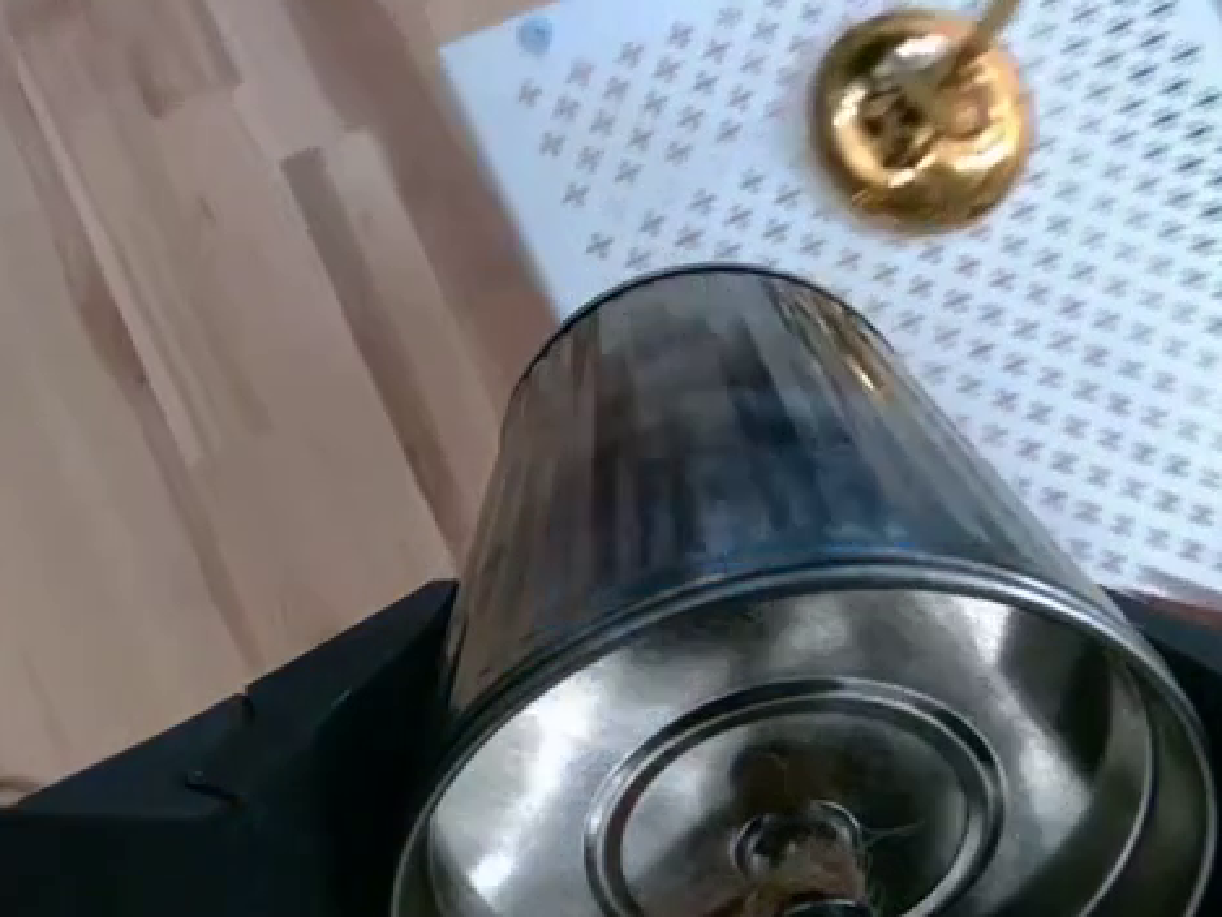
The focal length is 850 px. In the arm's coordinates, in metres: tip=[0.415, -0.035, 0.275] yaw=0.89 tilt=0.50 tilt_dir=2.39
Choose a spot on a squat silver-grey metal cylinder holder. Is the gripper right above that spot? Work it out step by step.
Squat silver-grey metal cylinder holder: at (790, 652)
Spot straight below the gripper: (784, 614)
Error right in the picture ≈ -0.004 m
Error up in the picture ≈ -0.003 m
Picture right, in the arm's axes = (cos(yaw), sin(yaw)) = (cos(0.89), sin(0.89)) = (0.629, 0.777)
Picture up, in the arm's axes = (-sin(yaw), cos(yaw)) = (-0.777, 0.629)
Move = error right · picture right + error up · picture up = -0.004 · (0.629, 0.777) + (-0.003) · (-0.777, 0.629) = (0.000, -0.005) m
Goal = tip + move = (0.415, -0.035) + (0.000, -0.005) = (0.415, -0.040) m
Distance to move = √(0.000² + (-0.005)²) = 0.005 m
Lined up (within 0.02 m)? 0.005 < 0.02, so yes
